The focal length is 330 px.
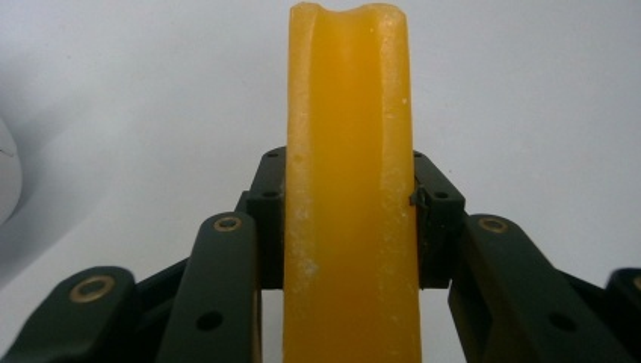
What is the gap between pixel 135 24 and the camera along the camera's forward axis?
0.210 meters

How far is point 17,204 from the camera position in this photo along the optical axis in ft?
0.581

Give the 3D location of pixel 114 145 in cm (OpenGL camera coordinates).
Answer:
(-12.0, 2.0, -19.0)

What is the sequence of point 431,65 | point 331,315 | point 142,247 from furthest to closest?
point 431,65 > point 142,247 > point 331,315

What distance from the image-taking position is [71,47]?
20.2cm

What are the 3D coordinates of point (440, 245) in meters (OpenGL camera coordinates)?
(0.031, -0.016, -0.083)

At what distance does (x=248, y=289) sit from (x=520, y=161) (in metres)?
0.217

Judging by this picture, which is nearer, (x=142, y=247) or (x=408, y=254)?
(x=408, y=254)

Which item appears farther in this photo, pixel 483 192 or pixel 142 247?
pixel 483 192

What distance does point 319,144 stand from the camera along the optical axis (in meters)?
0.085

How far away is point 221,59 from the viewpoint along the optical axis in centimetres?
21.0

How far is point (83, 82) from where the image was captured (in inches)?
7.78

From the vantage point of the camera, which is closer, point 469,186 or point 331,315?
point 331,315

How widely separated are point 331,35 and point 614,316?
90mm

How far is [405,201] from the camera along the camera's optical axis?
0.083 m

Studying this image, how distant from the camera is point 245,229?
7.6cm

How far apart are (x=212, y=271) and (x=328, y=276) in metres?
0.029

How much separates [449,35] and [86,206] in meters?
0.256

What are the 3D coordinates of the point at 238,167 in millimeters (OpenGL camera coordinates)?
(-48, 8, -195)

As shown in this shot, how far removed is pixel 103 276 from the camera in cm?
6.2

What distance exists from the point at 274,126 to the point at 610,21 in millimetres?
265

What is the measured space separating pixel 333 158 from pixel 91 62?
0.197m

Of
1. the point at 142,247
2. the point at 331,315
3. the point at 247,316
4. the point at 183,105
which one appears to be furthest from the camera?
the point at 183,105
